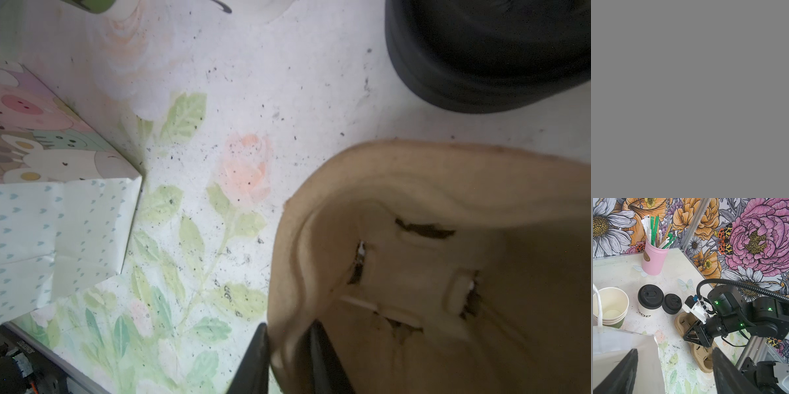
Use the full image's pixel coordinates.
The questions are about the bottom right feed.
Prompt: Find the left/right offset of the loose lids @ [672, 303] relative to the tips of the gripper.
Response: Left by 1.2 centimetres

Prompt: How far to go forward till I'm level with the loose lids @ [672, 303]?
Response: Approximately 35.0 centimetres

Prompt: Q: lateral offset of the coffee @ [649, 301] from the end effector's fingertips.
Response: Left by 7.9 centimetres

